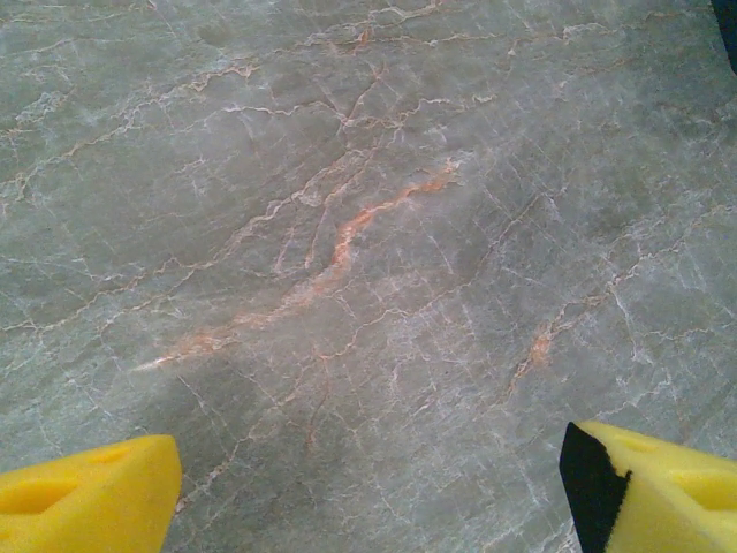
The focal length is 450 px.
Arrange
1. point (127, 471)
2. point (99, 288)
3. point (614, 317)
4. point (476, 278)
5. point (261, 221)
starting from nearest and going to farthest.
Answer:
point (127, 471), point (99, 288), point (261, 221), point (476, 278), point (614, 317)

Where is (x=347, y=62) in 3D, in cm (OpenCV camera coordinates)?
(-0.8, -11.2, 23.6)

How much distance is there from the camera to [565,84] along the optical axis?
11.05 inches

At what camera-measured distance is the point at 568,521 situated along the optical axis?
0.699 ft

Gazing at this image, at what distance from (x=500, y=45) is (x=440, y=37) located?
0.133ft

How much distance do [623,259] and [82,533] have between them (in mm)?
279

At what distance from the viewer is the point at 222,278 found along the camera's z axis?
192 millimetres

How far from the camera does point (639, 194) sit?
0.912ft

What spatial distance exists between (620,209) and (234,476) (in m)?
0.255

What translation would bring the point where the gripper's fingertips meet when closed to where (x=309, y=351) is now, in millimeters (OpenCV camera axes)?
(-24, -3, 102)

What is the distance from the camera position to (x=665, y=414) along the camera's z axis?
0.245m

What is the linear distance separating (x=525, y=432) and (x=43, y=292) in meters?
0.217

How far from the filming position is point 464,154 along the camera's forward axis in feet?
0.802

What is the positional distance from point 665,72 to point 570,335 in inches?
8.49

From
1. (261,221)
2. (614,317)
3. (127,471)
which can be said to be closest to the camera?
(127,471)

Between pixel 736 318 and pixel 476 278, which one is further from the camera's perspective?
pixel 736 318

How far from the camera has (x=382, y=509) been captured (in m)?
0.189

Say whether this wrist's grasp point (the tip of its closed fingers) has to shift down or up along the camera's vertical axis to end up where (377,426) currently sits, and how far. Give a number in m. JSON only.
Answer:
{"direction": "down", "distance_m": 0.030}

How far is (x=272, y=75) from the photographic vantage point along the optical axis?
0.221 meters

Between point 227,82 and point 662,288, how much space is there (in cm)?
26.6

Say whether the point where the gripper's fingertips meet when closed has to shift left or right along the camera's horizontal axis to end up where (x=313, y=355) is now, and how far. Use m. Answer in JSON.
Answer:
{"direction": "left", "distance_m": 0.022}

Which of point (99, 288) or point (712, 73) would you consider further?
point (712, 73)

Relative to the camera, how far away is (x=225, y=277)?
192 millimetres

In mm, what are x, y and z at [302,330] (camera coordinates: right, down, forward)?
(-26, 23, 197)

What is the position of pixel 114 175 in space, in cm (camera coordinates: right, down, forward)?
(-10.4, -4.3, 18.8)

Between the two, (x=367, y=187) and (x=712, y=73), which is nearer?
(x=367, y=187)

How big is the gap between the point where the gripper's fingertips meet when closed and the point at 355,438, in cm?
10.5
